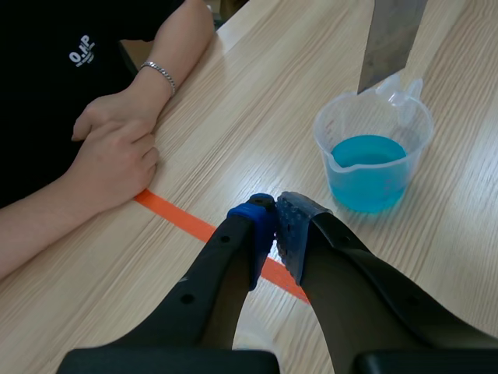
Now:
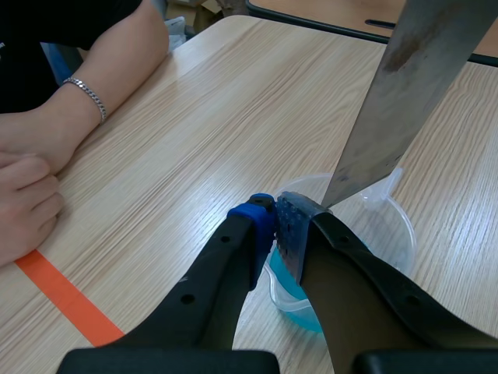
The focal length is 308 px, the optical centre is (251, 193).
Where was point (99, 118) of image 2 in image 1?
[171, 91]
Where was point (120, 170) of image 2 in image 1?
[195, 127]
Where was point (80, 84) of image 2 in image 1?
[154, 65]
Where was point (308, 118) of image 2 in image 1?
[343, 66]
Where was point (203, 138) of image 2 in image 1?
[256, 94]
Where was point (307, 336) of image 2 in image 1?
[360, 217]
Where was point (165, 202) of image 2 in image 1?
[235, 144]
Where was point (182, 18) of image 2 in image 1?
[209, 6]
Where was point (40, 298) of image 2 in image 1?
[157, 219]
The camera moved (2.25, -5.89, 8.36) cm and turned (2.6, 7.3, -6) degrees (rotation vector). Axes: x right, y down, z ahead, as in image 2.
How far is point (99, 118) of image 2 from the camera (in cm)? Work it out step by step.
Same point in image 1: (171, 91)
Lens distortion: small
With the camera's turn undone = (171, 91) rotated by (-2.6, -7.3, 6) degrees = (140, 93)
Disparity in x = 140 - 99 = 41 px
Pixels from centre = 140 - 251 = -111 px
Depth = (focal length * move right - pixels from centre * move ahead) / disparity = (308 * 2.25 - (-111) * 8.36) / 41 = (693 - (-927.96)) / 41 = 1620.96 / 41 = 39.5 cm
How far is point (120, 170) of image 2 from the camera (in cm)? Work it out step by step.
Same point in image 1: (195, 127)
Lens distortion: small
With the camera's turn undone = (195, 127) rotated by (-2.6, -7.3, 6) degrees = (161, 132)
Disparity in x = 161 - 120 = 41 px
Pixels from centre = 161 - 251 = -90 px
Depth = (focal length * move right - pixels from centre * move ahead) / disparity = (308 * 2.25 - (-90) * 8.36) / 41 = (693 - (-752.4)) / 41 = 1445.4 / 41 = 35.3 cm
